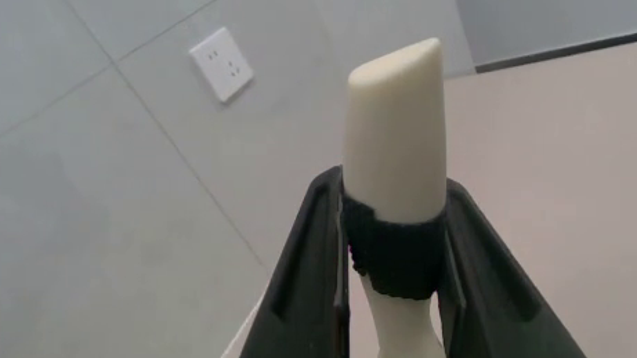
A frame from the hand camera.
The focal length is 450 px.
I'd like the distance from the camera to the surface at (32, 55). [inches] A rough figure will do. The surface at (32, 55) is at a depth of 20 in.
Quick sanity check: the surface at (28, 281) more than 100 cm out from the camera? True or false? False
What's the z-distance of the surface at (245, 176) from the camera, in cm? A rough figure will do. From the viewpoint of this photo, the surface at (245, 176) is 73 cm away.
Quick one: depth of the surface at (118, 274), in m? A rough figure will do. The estimated depth of the surface at (118, 274) from the camera is 0.55 m.
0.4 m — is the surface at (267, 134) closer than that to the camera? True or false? False
